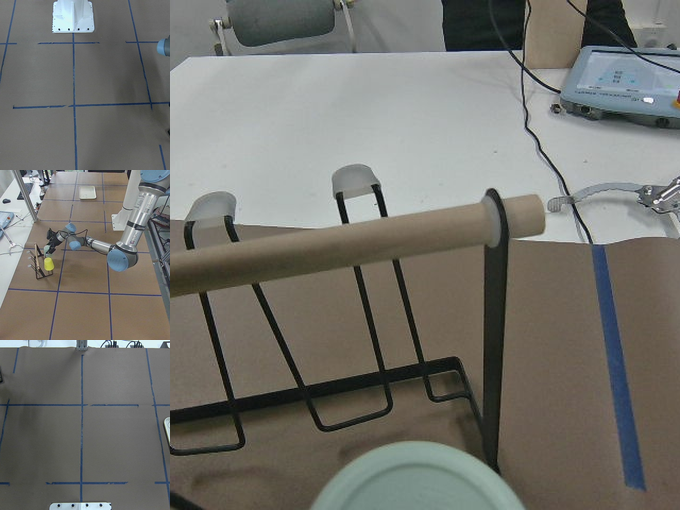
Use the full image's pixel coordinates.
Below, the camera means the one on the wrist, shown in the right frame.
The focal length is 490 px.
Is the wooden dowel at (302, 256) less than 0.2 m out from the lens?
yes
Between the spot at (547, 483) and the spot at (213, 400), what's closest to the camera?
the spot at (547, 483)
checking depth order, the spot at (483, 213) or the spot at (296, 184) nearer the camera?
the spot at (483, 213)
At what distance from the camera does the spot at (400, 313) appear?
0.363 m
Compute the depth of the spot at (312, 392) in camera coordinates.
0.309 m
Tell me if the spot at (171, 242) is beyond 0.2 m from the camera.
yes
how far apart the spot at (296, 184) and the wooden dowel at (302, 256)
0.567 m
